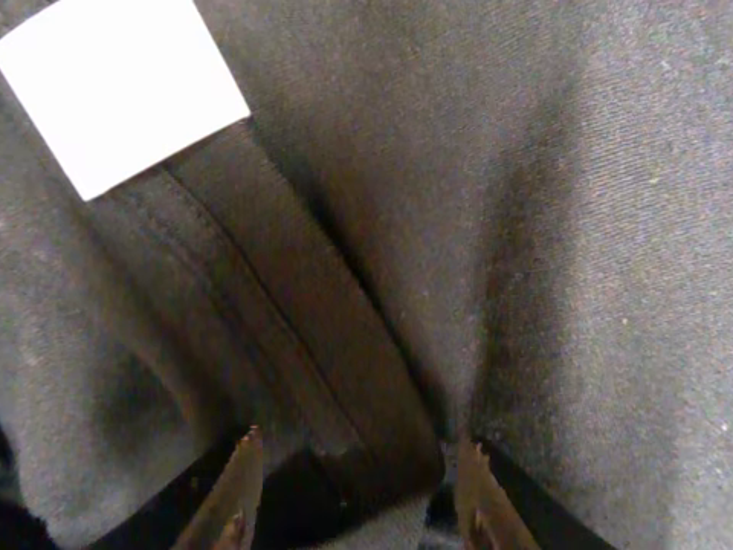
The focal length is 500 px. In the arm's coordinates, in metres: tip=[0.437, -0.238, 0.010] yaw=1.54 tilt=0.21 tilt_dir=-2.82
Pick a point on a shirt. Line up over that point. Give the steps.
Shirt: at (605, 229)
Going straight down, the gripper lands at: (360, 433)
Error right in the picture: about 0.046 m
Error up in the picture: about 0.042 m
Picture right, in the arm's axes = (cos(yaw), sin(yaw)) = (cos(1.54), sin(1.54)) = (0.031, 1.000)
Picture up, in the arm's axes = (-sin(yaw), cos(yaw)) = (-1.000, 0.031)
Move = error right * picture right + error up * picture up = 0.046 * (0.031, 1.000) + 0.042 * (-1.000, 0.031) = (-0.041, 0.047) m
Target = tip + move = (0.437, -0.238) + (-0.041, 0.047) = (0.396, -0.191) m
Distance to move = sqrt((-0.041)^2 + 0.047^2) = 0.062 m
Lined up already (within 0.02 m)? 0.062 >= 0.02, so no
